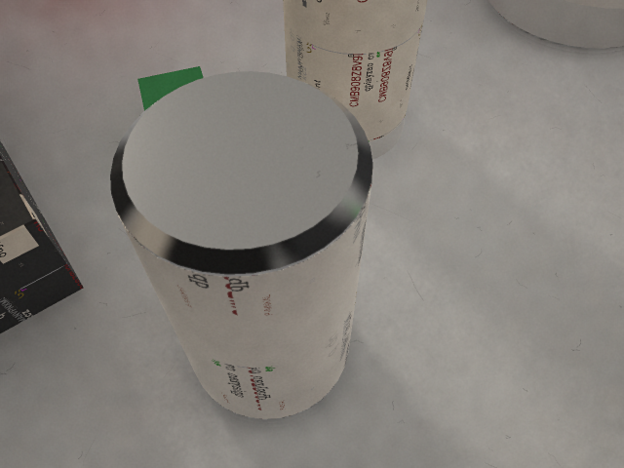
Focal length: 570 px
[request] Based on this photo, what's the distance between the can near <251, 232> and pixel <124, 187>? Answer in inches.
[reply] 1.3
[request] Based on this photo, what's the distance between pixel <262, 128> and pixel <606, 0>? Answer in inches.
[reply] 10.6
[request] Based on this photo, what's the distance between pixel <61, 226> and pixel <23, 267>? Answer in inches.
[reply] 2.1
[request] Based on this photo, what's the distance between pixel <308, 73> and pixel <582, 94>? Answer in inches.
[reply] 6.8
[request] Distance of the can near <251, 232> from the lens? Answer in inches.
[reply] 5.0
